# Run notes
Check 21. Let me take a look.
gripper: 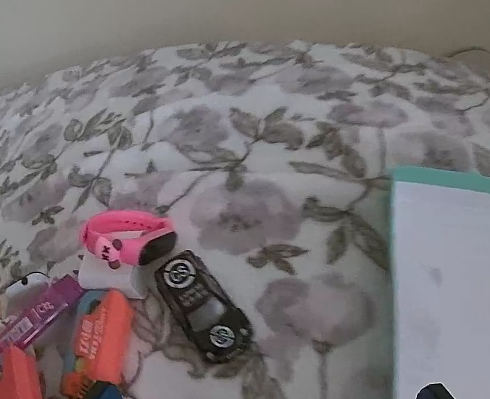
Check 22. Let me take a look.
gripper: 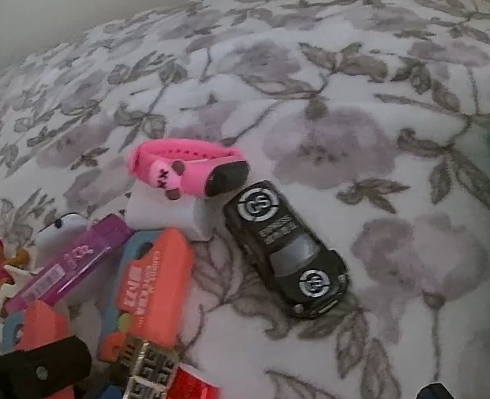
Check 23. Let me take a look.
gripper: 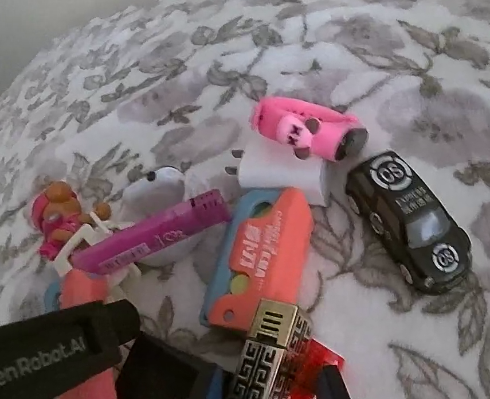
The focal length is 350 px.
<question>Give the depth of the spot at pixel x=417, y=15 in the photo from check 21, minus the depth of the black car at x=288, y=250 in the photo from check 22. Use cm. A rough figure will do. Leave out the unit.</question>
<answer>22</answer>
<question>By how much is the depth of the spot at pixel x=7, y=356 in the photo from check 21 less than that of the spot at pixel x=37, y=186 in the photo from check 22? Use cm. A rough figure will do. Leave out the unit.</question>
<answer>11</answer>
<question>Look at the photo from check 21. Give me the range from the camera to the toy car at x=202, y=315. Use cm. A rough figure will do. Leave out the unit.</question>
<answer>18</answer>
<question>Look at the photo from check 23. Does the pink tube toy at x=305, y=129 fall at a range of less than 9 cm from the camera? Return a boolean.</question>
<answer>false</answer>
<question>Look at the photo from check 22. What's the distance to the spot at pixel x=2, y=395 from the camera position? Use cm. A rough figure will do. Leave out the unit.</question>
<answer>6</answer>
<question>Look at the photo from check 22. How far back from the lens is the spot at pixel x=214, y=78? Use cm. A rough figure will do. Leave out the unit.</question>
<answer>26</answer>
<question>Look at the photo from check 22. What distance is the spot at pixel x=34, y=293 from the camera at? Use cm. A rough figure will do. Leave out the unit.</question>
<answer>15</answer>
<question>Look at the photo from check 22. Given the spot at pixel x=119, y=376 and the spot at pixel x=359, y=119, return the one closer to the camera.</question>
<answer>spot at pixel x=119, y=376</answer>
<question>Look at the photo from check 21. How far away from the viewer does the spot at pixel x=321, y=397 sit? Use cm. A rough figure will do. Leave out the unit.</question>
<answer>16</answer>
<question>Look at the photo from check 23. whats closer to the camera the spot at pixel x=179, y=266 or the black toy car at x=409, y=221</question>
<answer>black toy car at x=409, y=221</answer>
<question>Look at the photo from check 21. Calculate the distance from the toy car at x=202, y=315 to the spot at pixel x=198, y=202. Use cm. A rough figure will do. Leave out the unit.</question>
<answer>10</answer>
